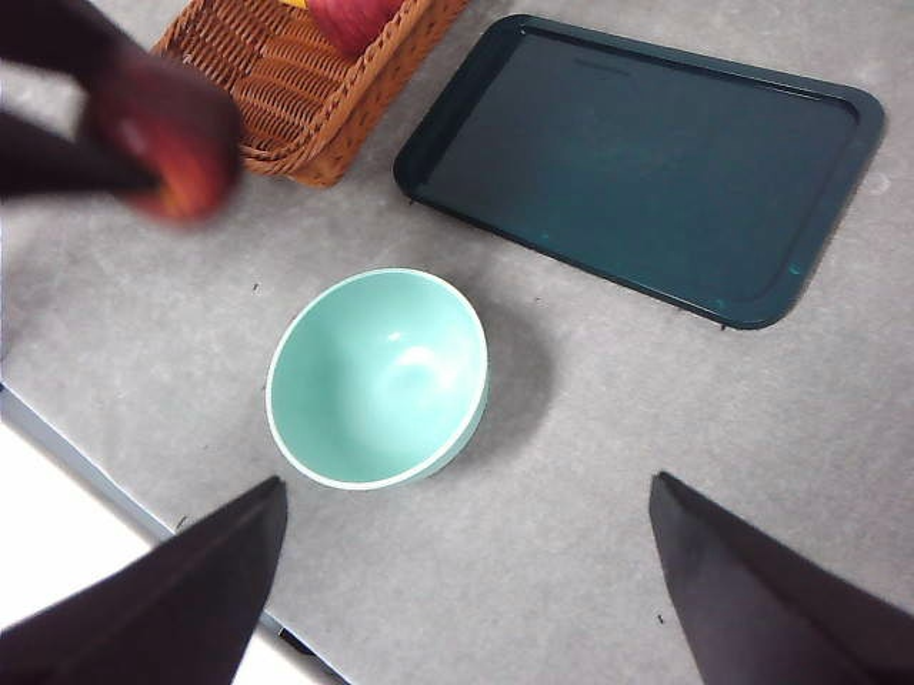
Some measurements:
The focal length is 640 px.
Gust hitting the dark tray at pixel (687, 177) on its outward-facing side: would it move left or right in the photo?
left
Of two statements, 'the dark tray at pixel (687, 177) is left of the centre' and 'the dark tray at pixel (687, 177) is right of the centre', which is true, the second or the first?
the second
